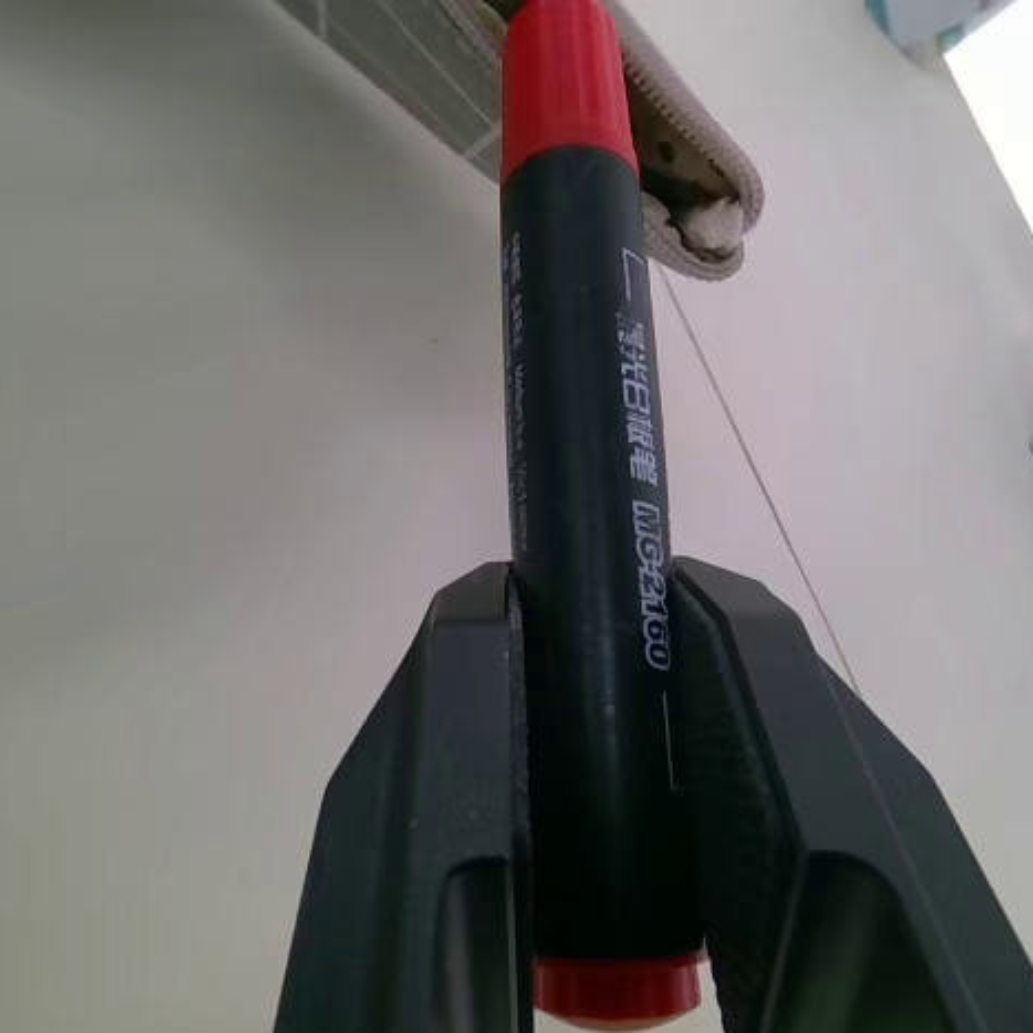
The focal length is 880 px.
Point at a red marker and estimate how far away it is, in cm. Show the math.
Pixel: (591, 534)
Opposite edges: (511, 518), (666, 510)
Size in the image = sqrt((666 - 511)^2 + (518 - 510)^2) = 155 px
Real size ≈ 1.6 cm
Depth = focal length * real size / size in the image = 880 * 1.6 / 155 = 9.1 cm
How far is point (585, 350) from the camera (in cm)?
9.5
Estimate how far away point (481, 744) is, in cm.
6.3
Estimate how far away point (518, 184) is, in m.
0.105
